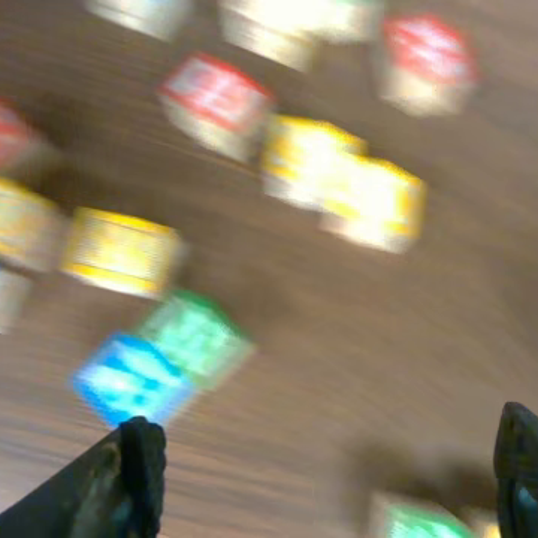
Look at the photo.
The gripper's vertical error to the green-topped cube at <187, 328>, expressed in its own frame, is 4.3 centimeters down.
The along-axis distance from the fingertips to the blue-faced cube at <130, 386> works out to 9.0 centimeters.
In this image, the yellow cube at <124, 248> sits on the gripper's left.
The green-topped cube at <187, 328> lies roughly 12.7 centimeters from the fingertips.
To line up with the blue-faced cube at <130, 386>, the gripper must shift left.
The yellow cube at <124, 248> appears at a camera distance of 21.8 centimeters.
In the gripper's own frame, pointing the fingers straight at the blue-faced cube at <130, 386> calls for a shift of 7.6 centimeters left and 6.1 centimeters down.
